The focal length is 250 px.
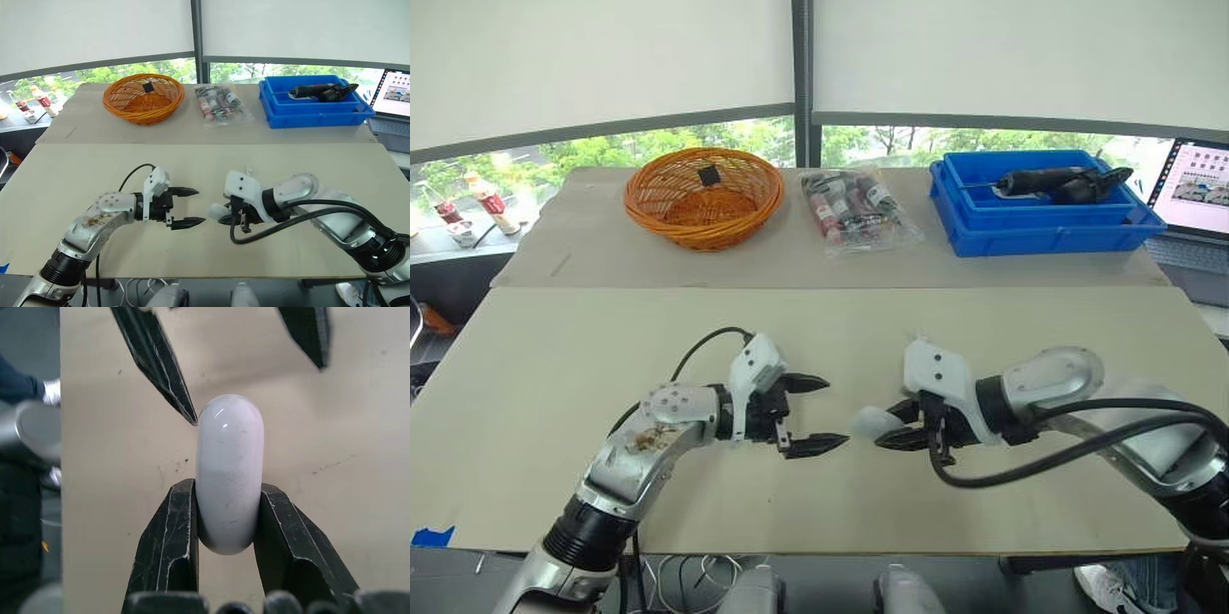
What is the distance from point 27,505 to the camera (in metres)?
0.30

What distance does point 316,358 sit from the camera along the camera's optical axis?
0.10 metres

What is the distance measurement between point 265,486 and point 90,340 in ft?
0.64

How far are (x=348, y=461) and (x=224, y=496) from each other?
0.365ft

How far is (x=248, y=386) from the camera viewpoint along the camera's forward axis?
0.564 feet

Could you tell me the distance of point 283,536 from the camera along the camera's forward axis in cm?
6.3

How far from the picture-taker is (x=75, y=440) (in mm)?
174

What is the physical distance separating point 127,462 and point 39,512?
22.4 cm

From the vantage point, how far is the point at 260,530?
0.08 m

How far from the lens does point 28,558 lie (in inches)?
11.11

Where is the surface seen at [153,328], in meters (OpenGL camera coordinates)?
(-0.019, 0.049, -0.092)

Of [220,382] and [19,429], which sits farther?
[19,429]

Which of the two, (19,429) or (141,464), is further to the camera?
(19,429)

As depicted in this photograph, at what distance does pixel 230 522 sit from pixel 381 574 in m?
0.11

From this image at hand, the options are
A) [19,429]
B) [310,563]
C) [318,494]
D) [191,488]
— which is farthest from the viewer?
[19,429]

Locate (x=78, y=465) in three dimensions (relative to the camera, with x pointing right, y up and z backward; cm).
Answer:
(-8.6, -0.3, -16.8)

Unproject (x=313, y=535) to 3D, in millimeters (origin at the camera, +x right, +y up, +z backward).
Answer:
(28, -19, -65)

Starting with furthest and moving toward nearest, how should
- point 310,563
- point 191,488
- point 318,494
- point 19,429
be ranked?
1. point 19,429
2. point 318,494
3. point 191,488
4. point 310,563

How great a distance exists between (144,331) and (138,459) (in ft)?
0.30

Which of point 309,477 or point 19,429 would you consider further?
point 19,429

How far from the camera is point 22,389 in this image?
86.8cm

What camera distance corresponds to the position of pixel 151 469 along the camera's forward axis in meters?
0.16

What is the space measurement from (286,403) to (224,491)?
114mm
